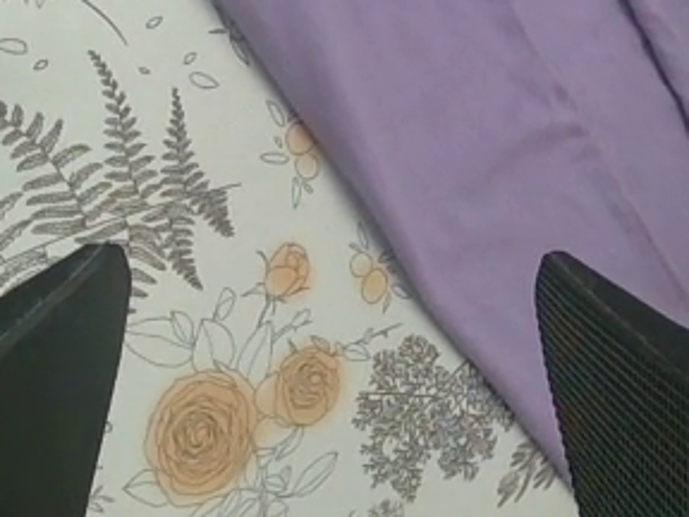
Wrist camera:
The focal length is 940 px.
Taking depth into account, what's the distance between the surface at column 84, row 22 and the surface at column 467, row 10? Roughly is fine. Answer in a sentence.

The direct distance between the surface at column 84, row 22 and the surface at column 467, row 10 works out to 6 inches.

Quick one: depth of the surface at column 467, row 10? Roughly is fine. Answer in a sentence.

Relative to the camera, the surface at column 467, row 10 sits at a depth of 14 inches.

What distance is there between the surface at column 240, row 410 and the surface at column 77, row 410? Roughly is fine. Answer in a sentence.

The distance of the surface at column 240, row 410 from the surface at column 77, row 410 is about 7 inches.

The surface at column 527, row 400 vs the surface at column 10, row 228, which is nearer the lens? Answer in a sentence.

The nearer to the camera, of the surface at column 527, row 400 and the surface at column 10, row 228, is the surface at column 10, row 228.

What is the direct line distance between the surface at column 10, row 228 and the surface at column 527, row 400? Roughly is fine. Answer in a sentence.

From the surface at column 10, row 228 to the surface at column 527, row 400 it is 9 inches.

